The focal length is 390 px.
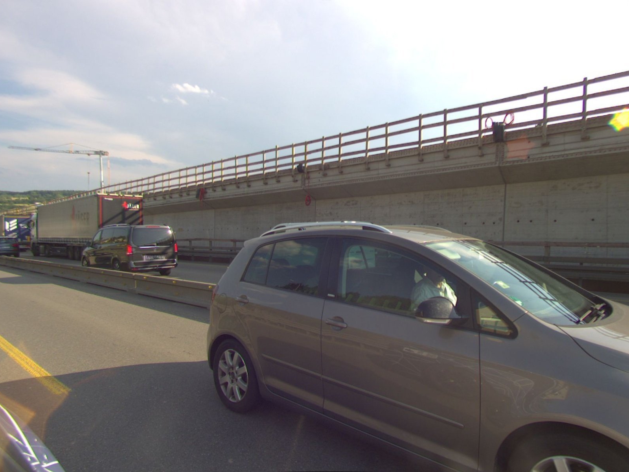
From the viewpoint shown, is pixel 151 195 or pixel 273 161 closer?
pixel 273 161

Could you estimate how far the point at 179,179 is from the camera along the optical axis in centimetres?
2971

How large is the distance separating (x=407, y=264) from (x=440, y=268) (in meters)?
0.29

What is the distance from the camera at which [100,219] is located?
22.8 m

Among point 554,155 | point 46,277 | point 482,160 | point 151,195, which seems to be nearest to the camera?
point 554,155

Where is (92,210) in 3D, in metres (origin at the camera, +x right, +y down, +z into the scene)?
(-13.09, -1.49, 23.68)

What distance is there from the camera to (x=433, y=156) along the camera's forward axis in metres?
15.6

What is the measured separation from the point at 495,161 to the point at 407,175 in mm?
3575

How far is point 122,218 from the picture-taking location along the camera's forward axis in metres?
24.0

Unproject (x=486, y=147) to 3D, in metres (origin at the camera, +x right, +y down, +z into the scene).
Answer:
(6.33, -3.17, 14.15)

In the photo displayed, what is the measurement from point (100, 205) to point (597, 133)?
937 inches

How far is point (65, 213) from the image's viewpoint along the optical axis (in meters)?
27.5

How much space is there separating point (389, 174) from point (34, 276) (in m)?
15.2

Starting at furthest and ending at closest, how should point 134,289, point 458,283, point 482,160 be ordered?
point 482,160 → point 134,289 → point 458,283

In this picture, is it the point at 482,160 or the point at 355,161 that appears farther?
the point at 355,161

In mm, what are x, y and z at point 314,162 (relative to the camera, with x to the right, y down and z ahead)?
(18, -3640, 19994)

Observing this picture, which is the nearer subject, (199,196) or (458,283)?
(458,283)

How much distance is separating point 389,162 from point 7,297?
13813 millimetres

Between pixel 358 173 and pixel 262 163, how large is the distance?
6921 mm

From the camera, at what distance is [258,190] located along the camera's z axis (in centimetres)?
2342

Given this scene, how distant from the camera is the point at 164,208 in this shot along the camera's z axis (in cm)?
3200

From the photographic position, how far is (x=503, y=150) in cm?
1377

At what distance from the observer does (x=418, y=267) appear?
369cm
